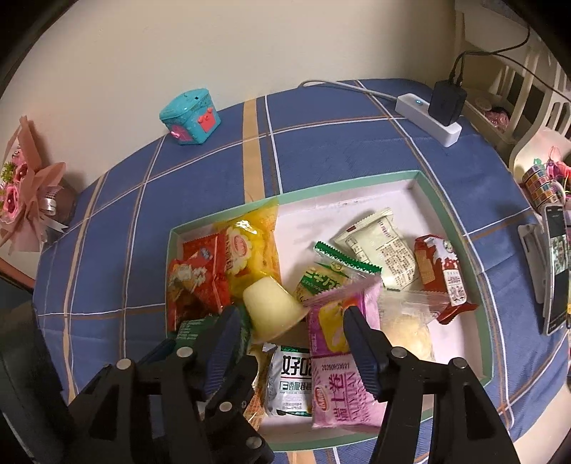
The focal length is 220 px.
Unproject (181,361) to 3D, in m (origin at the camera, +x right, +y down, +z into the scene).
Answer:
(-0.041, 0.042, 0.068)

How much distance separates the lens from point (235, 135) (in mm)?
321

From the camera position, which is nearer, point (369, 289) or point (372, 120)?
point (369, 289)

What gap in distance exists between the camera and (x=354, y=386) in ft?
0.35

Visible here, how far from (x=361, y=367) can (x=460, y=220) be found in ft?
0.74

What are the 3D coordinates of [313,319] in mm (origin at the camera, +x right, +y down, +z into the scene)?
(15, 44, 136)

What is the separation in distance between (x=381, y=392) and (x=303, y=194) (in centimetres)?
19.2

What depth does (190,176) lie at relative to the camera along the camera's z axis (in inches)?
11.79

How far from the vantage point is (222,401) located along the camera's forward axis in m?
0.09

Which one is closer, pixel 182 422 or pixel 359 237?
pixel 182 422

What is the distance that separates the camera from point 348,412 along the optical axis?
104mm

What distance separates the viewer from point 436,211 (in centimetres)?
19.1

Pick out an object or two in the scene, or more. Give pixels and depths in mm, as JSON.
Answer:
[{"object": "pink packet", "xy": [342, 357], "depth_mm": 114}, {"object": "yellow bag", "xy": [253, 250], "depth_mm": 177}, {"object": "jelly cup", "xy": [274, 306], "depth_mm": 149}, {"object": "tray", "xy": [441, 214], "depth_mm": 184}]

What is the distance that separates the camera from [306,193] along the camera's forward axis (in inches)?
8.61

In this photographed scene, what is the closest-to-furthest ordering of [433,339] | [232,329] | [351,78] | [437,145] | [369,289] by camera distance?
[232,329] < [369,289] < [433,339] < [437,145] < [351,78]

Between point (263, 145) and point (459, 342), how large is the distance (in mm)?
346

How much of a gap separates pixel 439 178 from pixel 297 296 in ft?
0.77

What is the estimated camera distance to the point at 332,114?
0.997 ft
